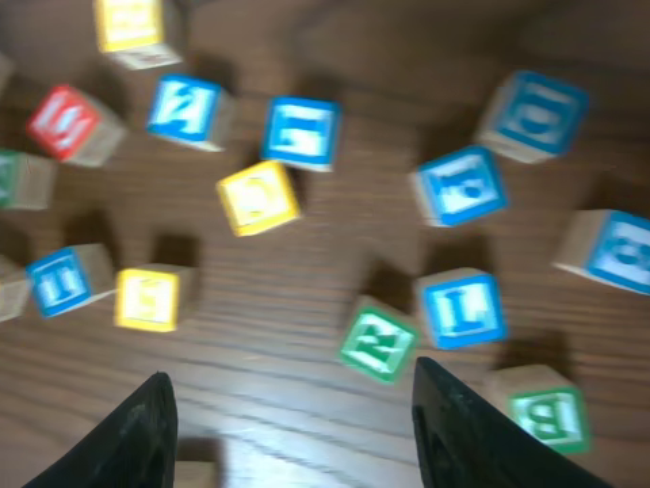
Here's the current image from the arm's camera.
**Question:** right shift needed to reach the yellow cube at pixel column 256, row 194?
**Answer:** No.

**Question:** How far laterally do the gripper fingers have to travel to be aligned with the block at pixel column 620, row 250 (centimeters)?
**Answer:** 14.8 cm to the right.

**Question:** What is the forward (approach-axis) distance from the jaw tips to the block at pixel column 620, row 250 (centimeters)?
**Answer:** 10.1 cm.

